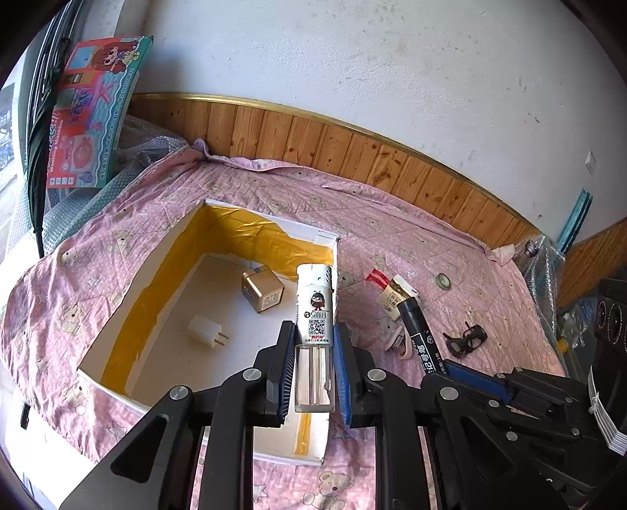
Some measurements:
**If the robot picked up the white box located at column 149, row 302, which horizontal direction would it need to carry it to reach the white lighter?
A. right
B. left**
A.

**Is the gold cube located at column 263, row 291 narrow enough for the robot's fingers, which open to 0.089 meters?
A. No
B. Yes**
B.

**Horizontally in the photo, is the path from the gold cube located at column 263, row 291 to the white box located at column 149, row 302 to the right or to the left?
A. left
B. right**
A.

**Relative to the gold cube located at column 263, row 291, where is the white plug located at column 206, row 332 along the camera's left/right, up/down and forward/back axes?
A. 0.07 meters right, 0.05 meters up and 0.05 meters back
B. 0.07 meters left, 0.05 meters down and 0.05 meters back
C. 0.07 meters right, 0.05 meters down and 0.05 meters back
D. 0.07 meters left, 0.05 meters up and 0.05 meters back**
B.

